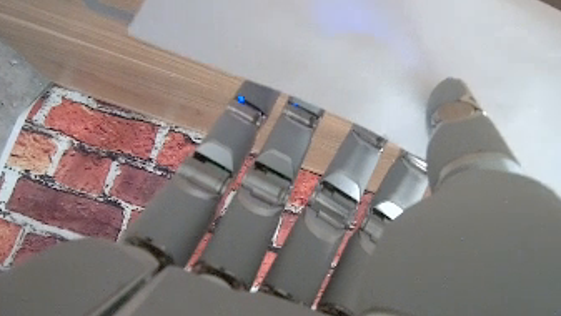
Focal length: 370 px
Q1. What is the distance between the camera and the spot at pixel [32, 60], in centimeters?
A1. 63.0 cm

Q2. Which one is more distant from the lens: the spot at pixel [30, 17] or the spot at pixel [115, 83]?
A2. the spot at pixel [115, 83]

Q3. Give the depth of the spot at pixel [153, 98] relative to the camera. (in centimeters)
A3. 58.5 cm

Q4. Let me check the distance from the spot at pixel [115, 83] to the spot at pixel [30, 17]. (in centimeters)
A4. 11.8 cm

